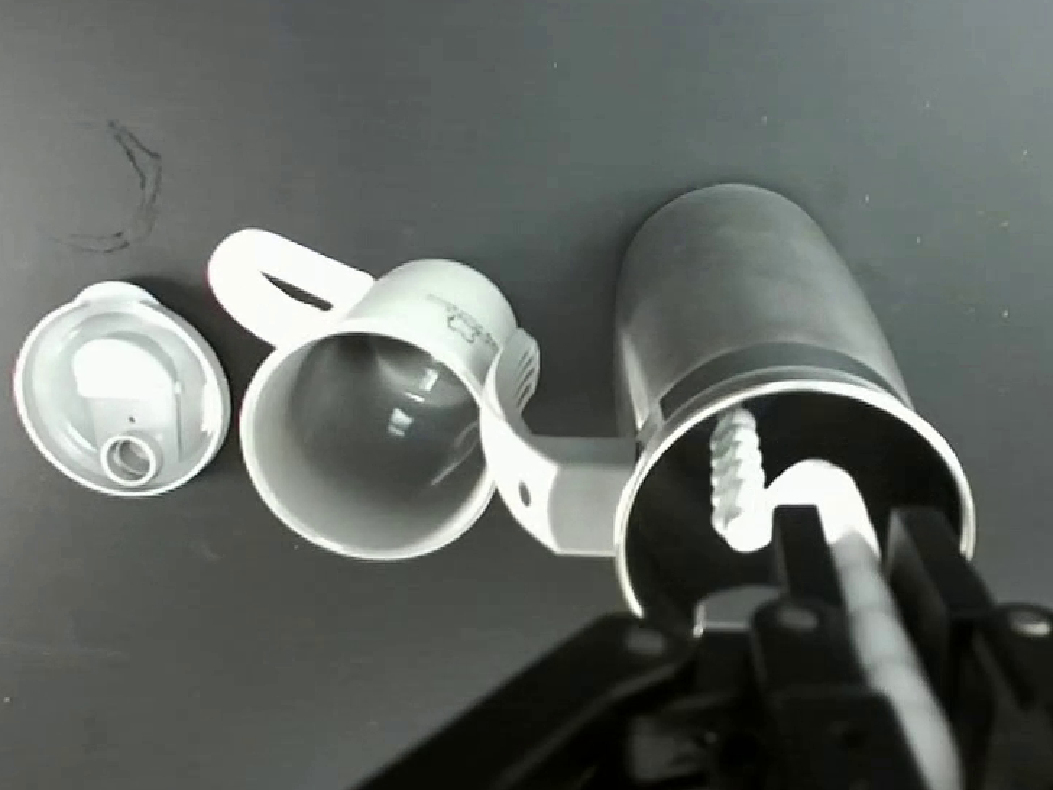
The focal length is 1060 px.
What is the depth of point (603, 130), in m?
0.431
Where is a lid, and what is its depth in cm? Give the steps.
Location: (119, 376)
Edge pixels: (51, 314), (192, 476)
Size in pixels = √((192 − 51)² + (476 − 314)²) = 215 px
Physical size ≈ 8.8 cm
Depth = focal length × physical size / size in pixels = 1060 × 8.8 / 215 = 43.4 cm
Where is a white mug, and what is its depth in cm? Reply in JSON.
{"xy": [363, 398], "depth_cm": 40.8}
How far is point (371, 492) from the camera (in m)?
0.386
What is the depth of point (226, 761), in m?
0.553
